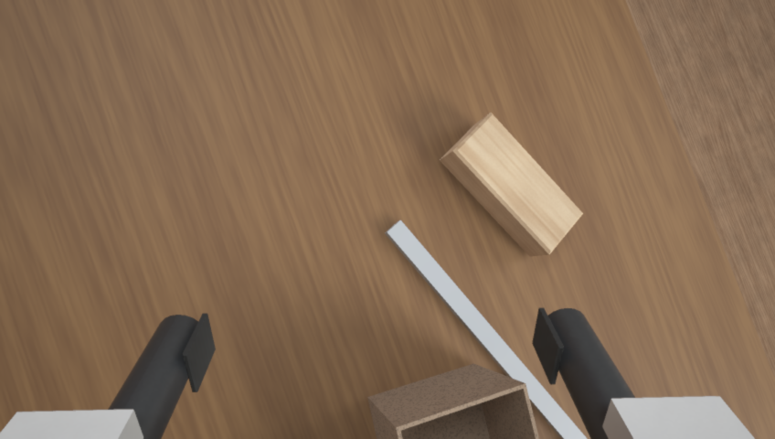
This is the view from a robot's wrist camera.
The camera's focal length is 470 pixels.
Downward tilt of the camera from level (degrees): 73 degrees
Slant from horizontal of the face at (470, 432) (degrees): 0 degrees
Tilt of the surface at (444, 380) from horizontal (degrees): 90 degrees
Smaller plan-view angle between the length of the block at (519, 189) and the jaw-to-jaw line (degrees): 45 degrees
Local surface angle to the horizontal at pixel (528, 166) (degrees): 0 degrees
